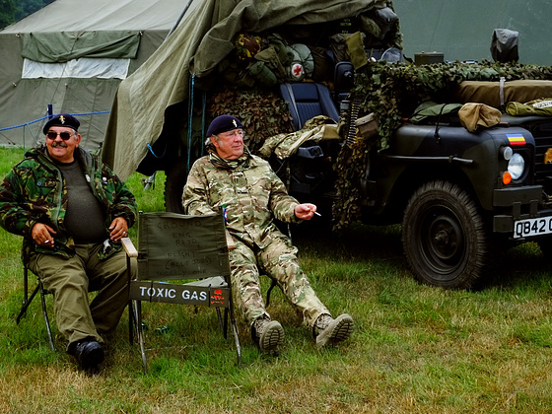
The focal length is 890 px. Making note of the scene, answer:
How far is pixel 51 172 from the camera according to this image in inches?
220

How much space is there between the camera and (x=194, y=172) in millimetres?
6130

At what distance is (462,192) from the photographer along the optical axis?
253 inches

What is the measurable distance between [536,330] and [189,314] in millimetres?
2303

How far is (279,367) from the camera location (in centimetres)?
502

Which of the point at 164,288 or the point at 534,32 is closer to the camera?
the point at 164,288

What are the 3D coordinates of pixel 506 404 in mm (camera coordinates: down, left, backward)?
(972, -1132, -4366)

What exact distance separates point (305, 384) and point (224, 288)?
30.2 inches

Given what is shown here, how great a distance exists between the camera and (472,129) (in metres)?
6.20

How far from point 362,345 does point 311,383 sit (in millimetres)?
751

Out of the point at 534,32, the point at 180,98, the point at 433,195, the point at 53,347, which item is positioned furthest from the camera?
the point at 534,32

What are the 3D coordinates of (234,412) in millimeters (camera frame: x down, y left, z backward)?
(1029, 210, -4455)

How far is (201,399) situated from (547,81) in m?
3.92

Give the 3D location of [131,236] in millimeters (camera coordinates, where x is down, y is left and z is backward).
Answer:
(300, 1488, -9176)

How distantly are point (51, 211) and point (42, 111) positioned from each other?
1163cm

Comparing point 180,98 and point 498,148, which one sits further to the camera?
point 180,98

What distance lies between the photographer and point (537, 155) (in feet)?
21.3

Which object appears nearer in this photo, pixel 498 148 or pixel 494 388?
pixel 494 388

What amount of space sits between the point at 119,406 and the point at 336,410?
1.11 meters

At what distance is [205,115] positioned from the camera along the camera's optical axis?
8333mm

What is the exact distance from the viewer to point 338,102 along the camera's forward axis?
8542mm

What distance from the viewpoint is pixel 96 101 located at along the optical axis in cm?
1570

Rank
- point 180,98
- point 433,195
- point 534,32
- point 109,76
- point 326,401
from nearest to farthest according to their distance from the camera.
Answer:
point 326,401 → point 433,195 → point 180,98 → point 534,32 → point 109,76
